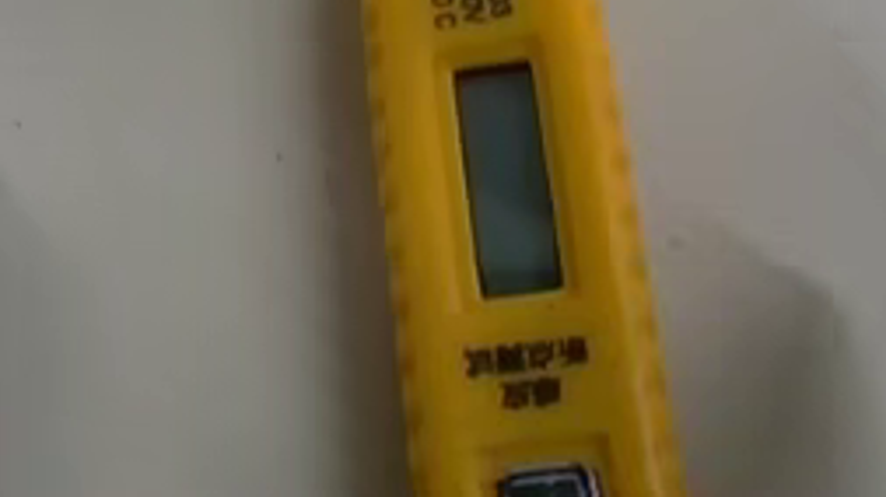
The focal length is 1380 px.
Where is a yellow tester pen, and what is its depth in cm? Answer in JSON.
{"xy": [509, 173], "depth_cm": 9.6}
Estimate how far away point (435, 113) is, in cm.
9.7
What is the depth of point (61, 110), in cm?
10.4
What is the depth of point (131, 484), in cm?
9.8
